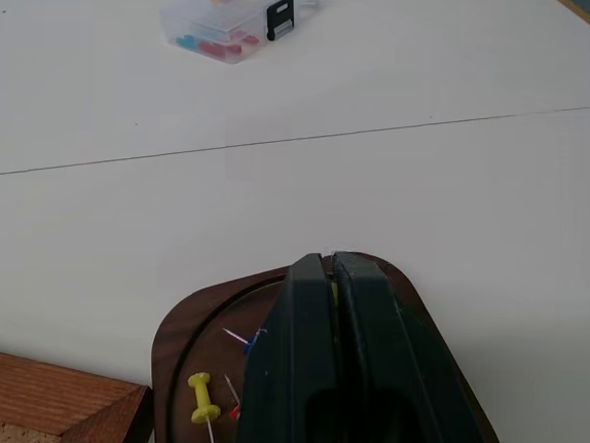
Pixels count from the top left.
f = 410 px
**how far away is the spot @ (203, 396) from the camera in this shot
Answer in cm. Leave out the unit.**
12.2

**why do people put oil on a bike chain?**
it cuts down friction and helps keep the chain from rusting.

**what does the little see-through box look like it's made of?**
clear plastic

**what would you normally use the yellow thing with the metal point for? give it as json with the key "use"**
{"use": "pinning paper or notes to a board"}

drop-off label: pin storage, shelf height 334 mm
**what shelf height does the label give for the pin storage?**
334 mm

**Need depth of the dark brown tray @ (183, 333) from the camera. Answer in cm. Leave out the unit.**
14.0

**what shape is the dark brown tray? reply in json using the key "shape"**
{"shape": "rectangle with rounded corners"}

